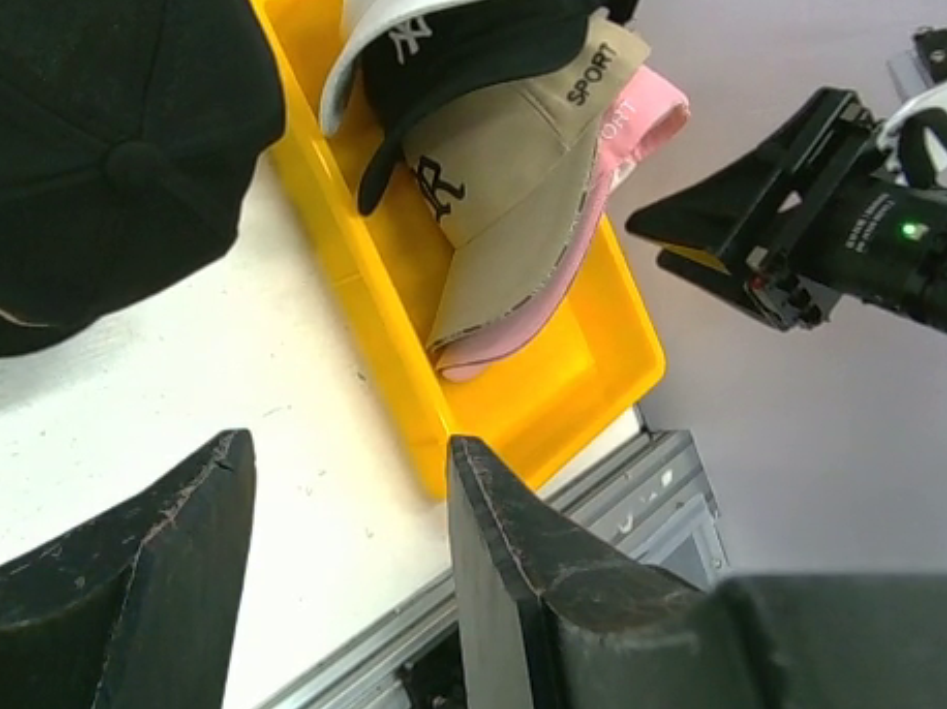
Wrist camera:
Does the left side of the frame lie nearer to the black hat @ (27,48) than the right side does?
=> Yes.
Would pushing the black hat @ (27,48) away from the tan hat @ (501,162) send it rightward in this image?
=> No.
